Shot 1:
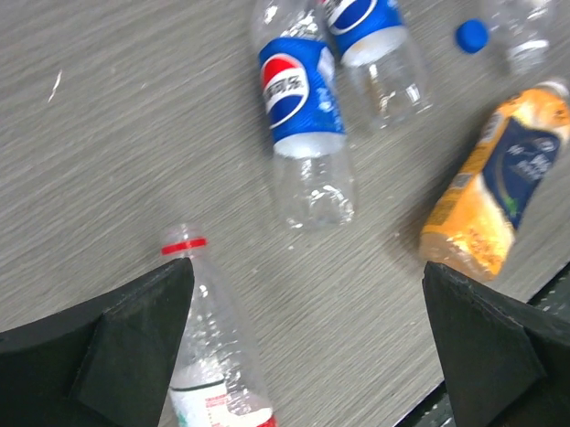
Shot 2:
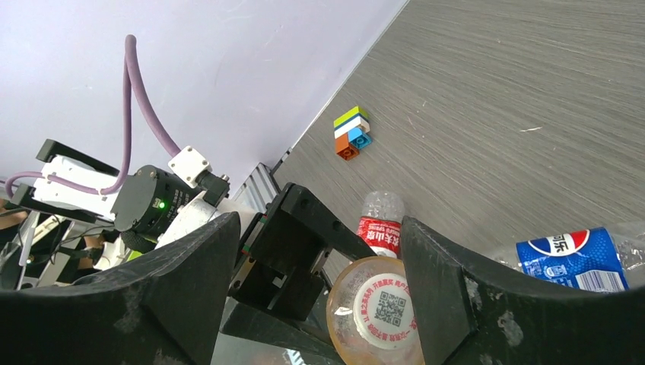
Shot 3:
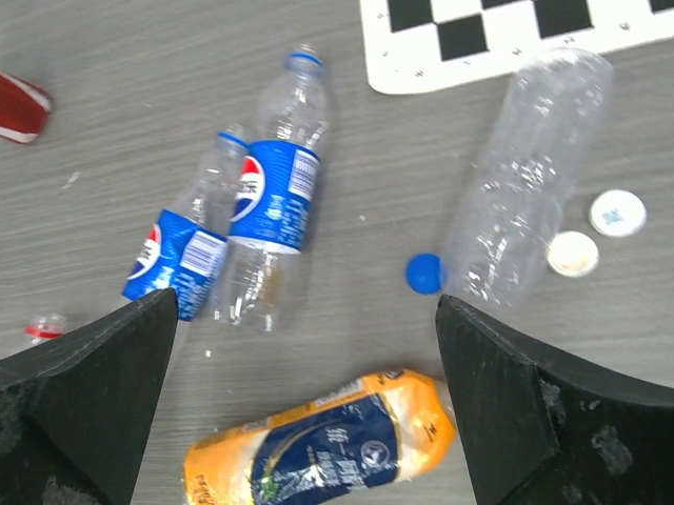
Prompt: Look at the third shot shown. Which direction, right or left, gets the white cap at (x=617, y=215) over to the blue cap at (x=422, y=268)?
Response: Left

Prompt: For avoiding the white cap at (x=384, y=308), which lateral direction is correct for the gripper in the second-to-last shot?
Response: Left

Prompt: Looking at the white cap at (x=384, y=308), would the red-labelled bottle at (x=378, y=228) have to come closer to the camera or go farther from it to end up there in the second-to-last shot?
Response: Closer

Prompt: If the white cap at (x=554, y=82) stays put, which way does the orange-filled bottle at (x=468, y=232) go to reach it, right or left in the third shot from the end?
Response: Right

